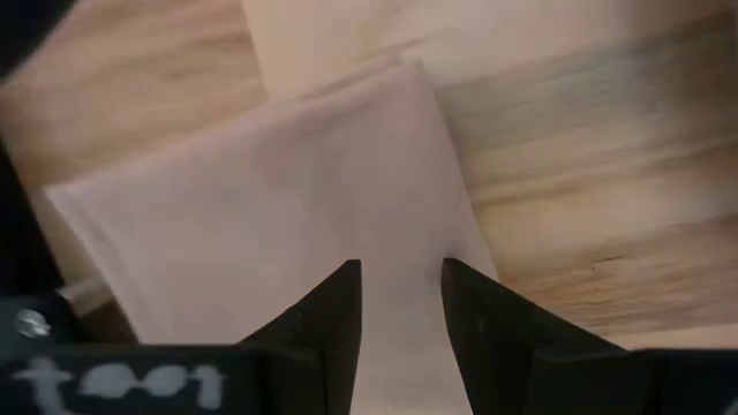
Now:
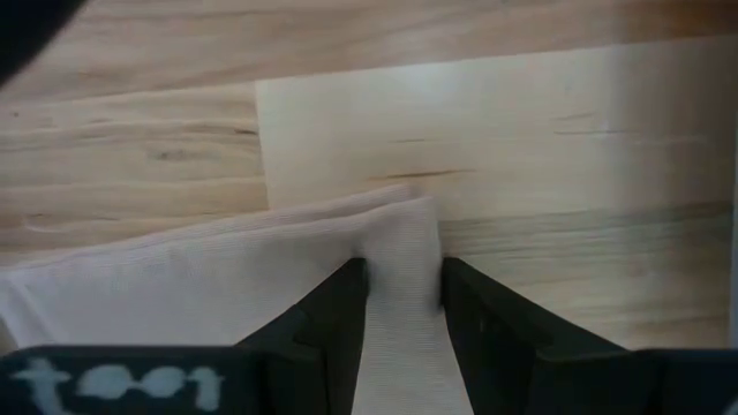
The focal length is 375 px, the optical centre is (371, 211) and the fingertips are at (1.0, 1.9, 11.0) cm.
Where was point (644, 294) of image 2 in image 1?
[657, 129]
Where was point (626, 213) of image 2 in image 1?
[624, 46]
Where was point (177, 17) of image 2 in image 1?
out of view
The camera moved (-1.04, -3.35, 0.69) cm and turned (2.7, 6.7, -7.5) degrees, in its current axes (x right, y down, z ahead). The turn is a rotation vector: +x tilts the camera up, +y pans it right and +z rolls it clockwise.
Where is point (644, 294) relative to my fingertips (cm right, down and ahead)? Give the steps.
Match in image 1: (657, 129)
Lens distortion: small
With the camera's turn undone = (657, 129) rotated by (-2.7, -6.7, 7.5) degrees = (598, 185)
Disparity in y = 185 - 294 = -109 px
Pixels from centre = 185 - 211 = -26 px
Depth = (focal length * move down - pixels from centre * move ahead) / disparity = (375 * (-3.35) - (-26) * 0.69) / (-109) = (-1256.25 - (-17.94)) / (-109) = -1238.31 / (-109) = 11.4 cm
Right of the camera = (x - centre x) * depth / focal length = (644 - 371) * 11.4 / 375 = 8.3 cm
Down from the camera = (y - centre y) * depth / focal length = (294 - 211) * 11.4 / 375 = 2.5 cm
Offset = (right, down, depth) - fingertips = (8.3, 2.5, 11.4) - (1.0, 1.9, 11.0) = (7.3, 0.6, 0.4) cm
Between the fingers? no
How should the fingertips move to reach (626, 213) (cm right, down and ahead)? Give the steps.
Match in image 1: (624, 46)
Lens distortion: small
With the camera's turn undone = (624, 46) rotated by (-2.7, -6.7, 7.5) degrees = (577, 106)
Disparity in y = 106 - 213 = -107 px
Pixels from centre = 106 - 211 = -105 px
Depth = (focal length * move down - pixels from centre * move ahead) / disparity = (375 * (-3.35) - (-105) * 0.69) / (-107) = (-1256.25 - (-72.45)) / (-107) = -1183.8 / (-107) = 11.1 cm
Right of the camera = (x - centre x) * depth / focal length = (626 - 371) * 11.1 / 375 = 7.5 cm
Down from the camera = (y - centre y) * depth / focal length = (213 - 211) * 11.1 / 375 = 0.1 cm
Offset = (right, down, depth) - fingertips = (7.5, 0.1, 11.1) - (1.0, 1.9, 11.0) = (6.5, -1.8, 0.1) cm
Between the fingers? no
